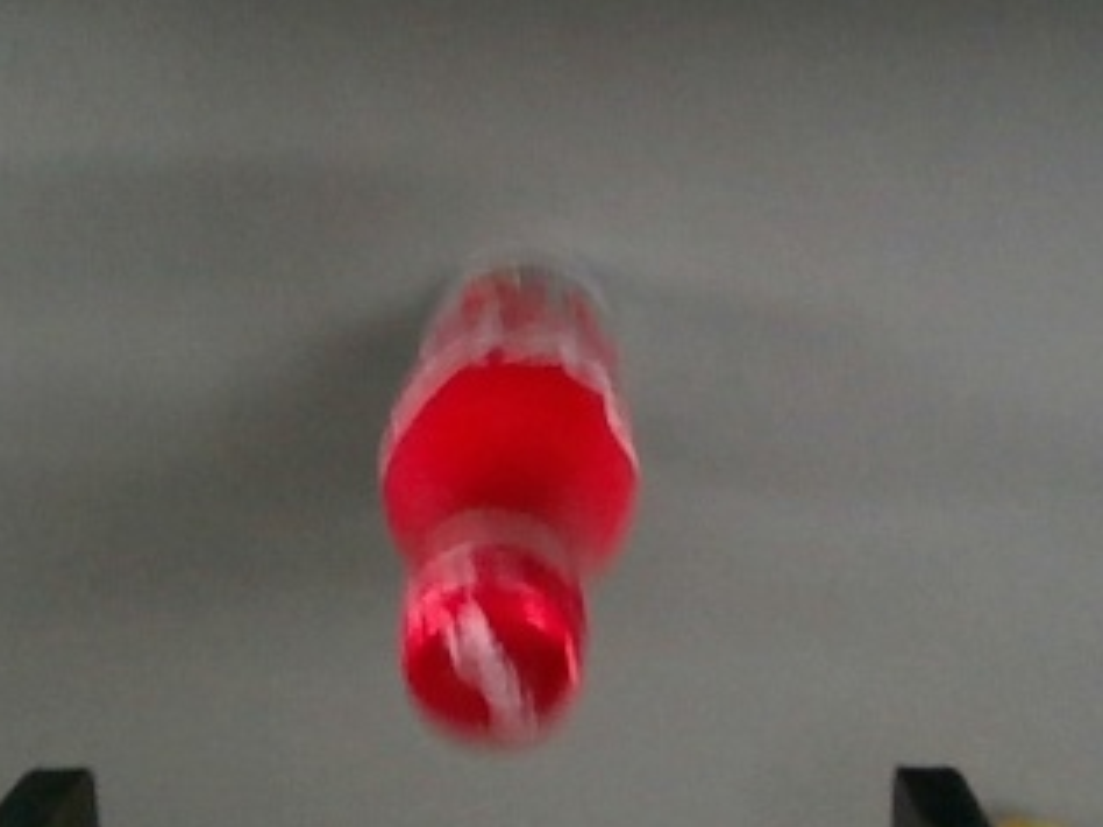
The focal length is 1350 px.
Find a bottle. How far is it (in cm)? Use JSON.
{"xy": [504, 469], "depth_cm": 22.5}
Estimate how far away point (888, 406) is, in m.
0.378
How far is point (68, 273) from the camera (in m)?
0.365
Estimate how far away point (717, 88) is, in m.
0.359
